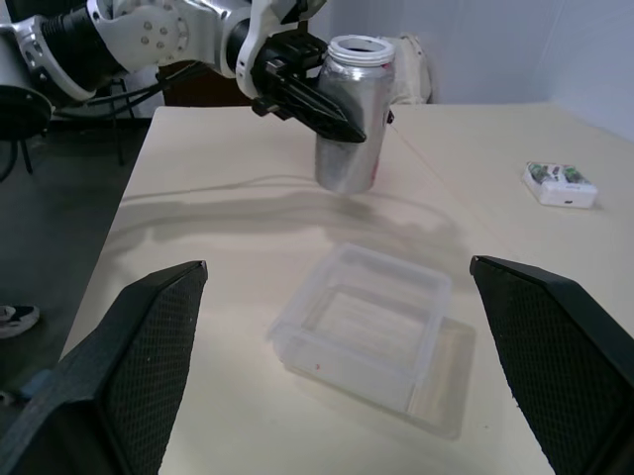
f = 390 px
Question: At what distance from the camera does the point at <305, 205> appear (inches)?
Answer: 17.0 inches

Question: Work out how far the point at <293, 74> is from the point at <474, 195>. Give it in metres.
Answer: 0.294 metres

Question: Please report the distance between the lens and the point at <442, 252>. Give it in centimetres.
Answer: 37.7 centimetres

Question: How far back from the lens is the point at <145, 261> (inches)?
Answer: 13.5 inches

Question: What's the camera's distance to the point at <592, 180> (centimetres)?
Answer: 53.0 centimetres

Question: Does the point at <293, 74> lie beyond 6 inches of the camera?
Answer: Yes

